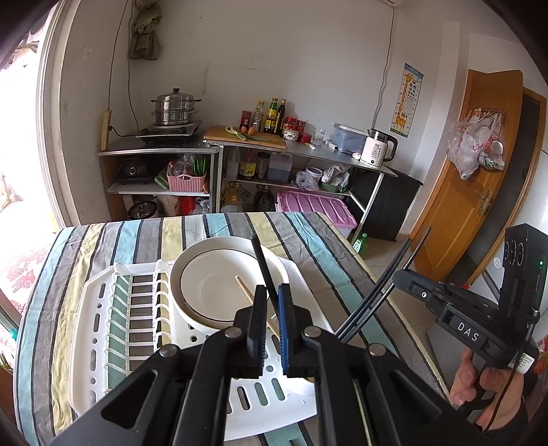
The range offset of the spot at (155, 102) beyond the spot at (166, 262) is 56.3cm.
The camera's distance to the spot at (299, 238) comes out to 48.0cm.
Between the spot at (209, 298) and the spot at (357, 89), the greater distance from the camera belongs to the spot at (357, 89).
The spot at (411, 152) lies at roughly 155.3cm from the camera.
